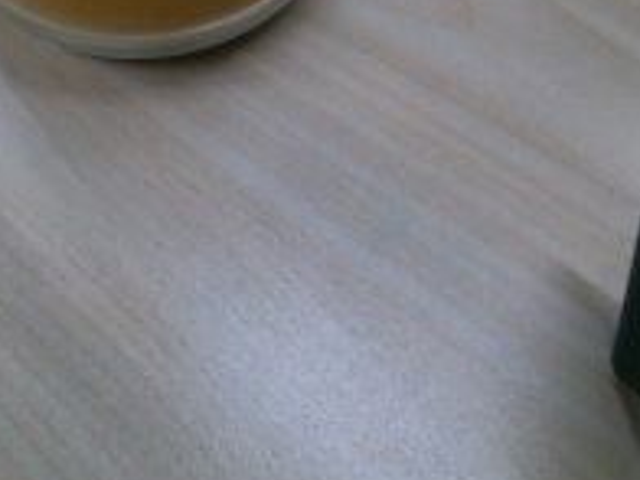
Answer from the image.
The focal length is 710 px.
Question: Distance from camera to pixel (540, 122): does it exceed 8 centimetres? Return a boolean.
Answer: true

Question: Distance from camera to pixel (168, 292): does it exceed 9 centimetres? Return a boolean.
Answer: true

Question: Distance from camera to pixel (96, 406): does it exceed 20 centimetres? Return a boolean.
Answer: false

